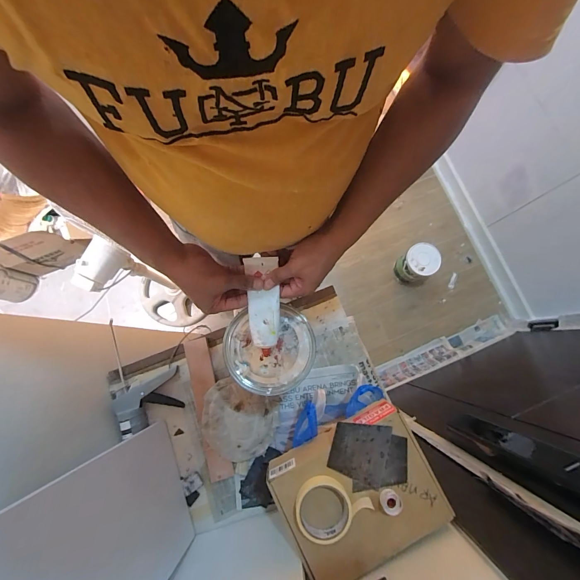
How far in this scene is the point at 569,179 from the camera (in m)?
1.25

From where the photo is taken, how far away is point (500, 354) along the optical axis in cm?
162.9

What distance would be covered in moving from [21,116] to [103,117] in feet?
0.51

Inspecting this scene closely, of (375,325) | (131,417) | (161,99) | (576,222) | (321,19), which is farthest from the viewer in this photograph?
(375,325)

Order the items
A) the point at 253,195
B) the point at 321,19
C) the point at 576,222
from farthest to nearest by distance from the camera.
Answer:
the point at 576,222 > the point at 253,195 > the point at 321,19

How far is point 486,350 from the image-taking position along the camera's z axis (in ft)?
5.59

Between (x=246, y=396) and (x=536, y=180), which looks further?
(x=536, y=180)

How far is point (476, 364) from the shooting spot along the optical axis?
167.0 cm

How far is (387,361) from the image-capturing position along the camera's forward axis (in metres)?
1.71

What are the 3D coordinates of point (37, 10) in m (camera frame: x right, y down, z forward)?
(-0.126, -0.140, 0.149)

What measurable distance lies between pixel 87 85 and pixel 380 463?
62.9 centimetres

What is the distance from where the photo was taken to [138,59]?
0.582 ft

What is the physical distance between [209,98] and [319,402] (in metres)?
0.54

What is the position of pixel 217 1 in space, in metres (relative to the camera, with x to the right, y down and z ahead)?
(-0.040, -0.160, 0.165)

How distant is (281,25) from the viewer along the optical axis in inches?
6.92

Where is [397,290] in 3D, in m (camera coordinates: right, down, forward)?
(0.645, 0.004, 1.781)

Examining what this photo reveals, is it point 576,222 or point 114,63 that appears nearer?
point 114,63

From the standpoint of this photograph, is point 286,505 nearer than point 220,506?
Yes

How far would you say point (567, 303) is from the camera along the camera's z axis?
1.38 metres

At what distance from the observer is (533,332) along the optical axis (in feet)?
5.20

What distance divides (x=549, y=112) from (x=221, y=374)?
1557 millimetres

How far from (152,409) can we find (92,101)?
2.123 ft

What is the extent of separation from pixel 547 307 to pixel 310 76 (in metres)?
1.84
